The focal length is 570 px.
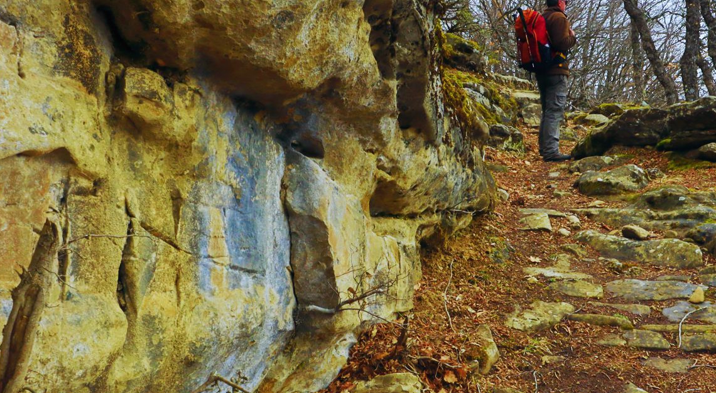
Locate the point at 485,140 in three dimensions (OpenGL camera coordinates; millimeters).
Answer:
(1781, 783, -7730)

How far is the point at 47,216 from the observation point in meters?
2.49

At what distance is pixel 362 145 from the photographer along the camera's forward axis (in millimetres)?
4574

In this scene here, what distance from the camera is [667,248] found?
6.48 metres

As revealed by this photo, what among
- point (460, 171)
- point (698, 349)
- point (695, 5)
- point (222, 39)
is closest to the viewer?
point (222, 39)

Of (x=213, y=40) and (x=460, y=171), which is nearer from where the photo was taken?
(x=213, y=40)

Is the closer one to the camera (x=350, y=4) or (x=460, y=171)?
(x=350, y=4)

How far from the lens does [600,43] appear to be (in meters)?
21.4

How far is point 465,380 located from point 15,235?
3056 mm

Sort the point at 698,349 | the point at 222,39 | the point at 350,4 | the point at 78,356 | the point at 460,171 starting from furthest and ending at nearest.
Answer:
1. the point at 460,171
2. the point at 698,349
3. the point at 350,4
4. the point at 222,39
5. the point at 78,356

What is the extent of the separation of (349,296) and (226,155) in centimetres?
139

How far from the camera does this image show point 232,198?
3424 mm

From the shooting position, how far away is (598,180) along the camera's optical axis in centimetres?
879

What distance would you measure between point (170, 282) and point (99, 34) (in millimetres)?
1277

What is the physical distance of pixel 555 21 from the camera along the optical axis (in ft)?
30.4

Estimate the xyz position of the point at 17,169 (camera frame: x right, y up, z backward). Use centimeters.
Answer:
(-134, 11, -238)

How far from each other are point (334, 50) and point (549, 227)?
4.77 metres

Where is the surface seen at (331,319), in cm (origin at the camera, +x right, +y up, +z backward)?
(-16, -83, -397)

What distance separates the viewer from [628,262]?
6.50 meters

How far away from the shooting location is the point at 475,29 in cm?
1056

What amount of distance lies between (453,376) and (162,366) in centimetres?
212

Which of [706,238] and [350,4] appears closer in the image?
[350,4]

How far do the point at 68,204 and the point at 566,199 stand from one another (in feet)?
25.0
